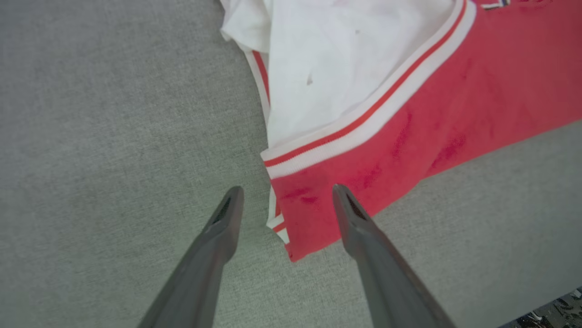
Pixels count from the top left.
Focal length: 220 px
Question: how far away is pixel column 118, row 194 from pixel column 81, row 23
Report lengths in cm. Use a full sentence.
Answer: A straight line from pixel column 81, row 23 to pixel column 118, row 194 would be 11.3 centimeters long.

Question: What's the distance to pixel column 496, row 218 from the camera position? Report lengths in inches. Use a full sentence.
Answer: Pixel column 496, row 218 lies at roughly 5.5 inches from the camera.

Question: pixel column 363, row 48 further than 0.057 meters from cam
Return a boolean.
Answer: true

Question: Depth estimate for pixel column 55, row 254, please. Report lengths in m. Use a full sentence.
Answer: Looking through the camera, pixel column 55, row 254 is about 0.128 meters away.

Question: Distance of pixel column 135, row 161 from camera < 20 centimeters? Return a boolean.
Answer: true

